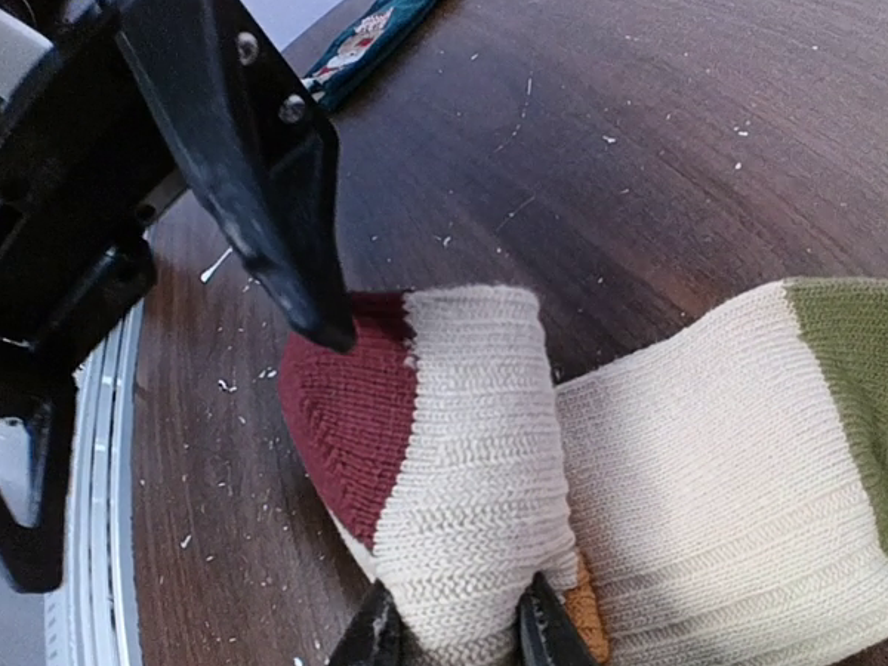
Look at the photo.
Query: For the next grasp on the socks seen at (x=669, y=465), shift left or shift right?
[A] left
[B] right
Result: B
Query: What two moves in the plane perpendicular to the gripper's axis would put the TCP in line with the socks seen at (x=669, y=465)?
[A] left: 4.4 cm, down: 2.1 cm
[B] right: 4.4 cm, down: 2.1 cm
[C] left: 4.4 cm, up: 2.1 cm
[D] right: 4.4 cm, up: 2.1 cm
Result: D
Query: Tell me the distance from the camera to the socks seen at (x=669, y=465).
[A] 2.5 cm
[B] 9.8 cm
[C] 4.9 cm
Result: B
